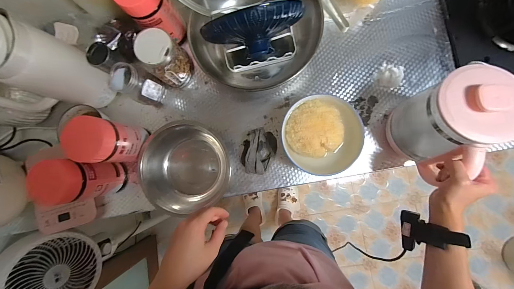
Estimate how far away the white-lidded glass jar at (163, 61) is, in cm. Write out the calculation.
Edges: (137, 34), (189, 83)
Real size ≈ 17.4 cm
Size in pixels = √((189 − 137)² + (83 − 34)²) = 71 px
Focal length ≈ 230 px
Depth = focal length × real size ÷ size in pixels = 230 × 17.4 ÷ 71 = 56.4 cm
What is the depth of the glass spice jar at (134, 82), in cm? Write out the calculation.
Edges: (110, 71), (164, 97)
Real size ≈ 15.2 cm
Size in pixels = √((164 − 110)² + (97 − 71)²) = 60 px
Depth = focal length × real size ÷ size in pixels = 230 × 15.2 ÷ 60 = 58.3 cm
